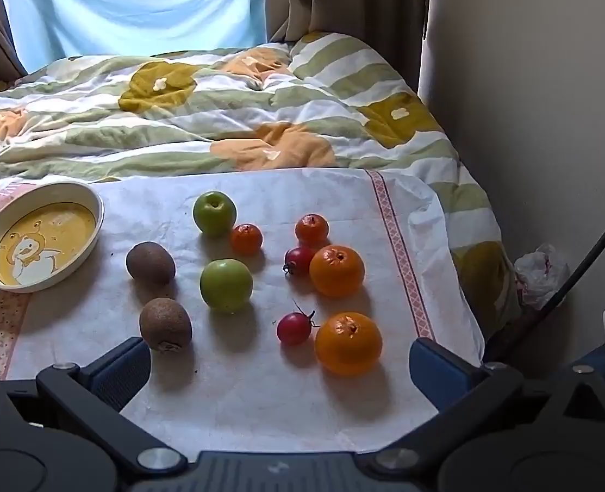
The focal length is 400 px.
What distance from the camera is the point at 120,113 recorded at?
1054 mm

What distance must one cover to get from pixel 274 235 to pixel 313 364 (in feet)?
0.59

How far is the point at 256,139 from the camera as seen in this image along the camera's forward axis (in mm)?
972

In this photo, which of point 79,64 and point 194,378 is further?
point 79,64

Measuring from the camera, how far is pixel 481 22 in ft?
3.30

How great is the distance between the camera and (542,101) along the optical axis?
2.689ft

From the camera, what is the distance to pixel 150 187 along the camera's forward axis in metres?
0.56

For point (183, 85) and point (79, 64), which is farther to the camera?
point (79, 64)

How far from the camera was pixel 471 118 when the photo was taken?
1.19 meters

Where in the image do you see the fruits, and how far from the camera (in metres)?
[226, 285], 0.399 metres

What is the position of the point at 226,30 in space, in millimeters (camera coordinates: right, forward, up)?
(-308, 1529, 916)

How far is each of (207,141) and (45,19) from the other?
1.21 meters

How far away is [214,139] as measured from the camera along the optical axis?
38.86 inches

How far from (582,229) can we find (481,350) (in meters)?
0.62

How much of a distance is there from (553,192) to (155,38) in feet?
5.21

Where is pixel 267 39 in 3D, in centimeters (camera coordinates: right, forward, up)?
(-12.8, 145.7, 81.7)

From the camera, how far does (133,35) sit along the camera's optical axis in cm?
146.4

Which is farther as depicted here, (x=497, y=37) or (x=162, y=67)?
(x=162, y=67)
